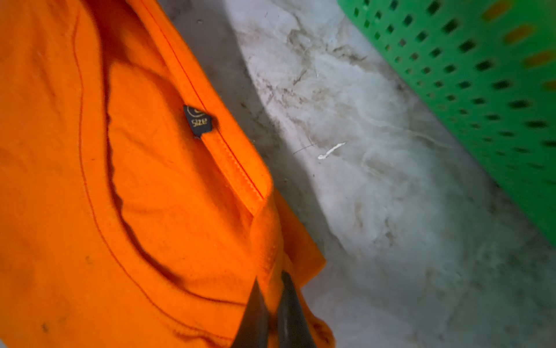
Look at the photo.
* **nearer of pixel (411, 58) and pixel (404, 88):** Pixel (411, 58)
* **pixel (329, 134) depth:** 11.8 cm
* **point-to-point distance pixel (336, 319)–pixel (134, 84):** 17.8 cm
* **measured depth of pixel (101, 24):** 11.1 cm
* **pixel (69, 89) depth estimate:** 11.5 cm
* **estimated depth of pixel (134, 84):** 11.0 cm
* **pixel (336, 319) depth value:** 12.3 cm
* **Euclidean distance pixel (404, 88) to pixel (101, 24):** 17.8 cm
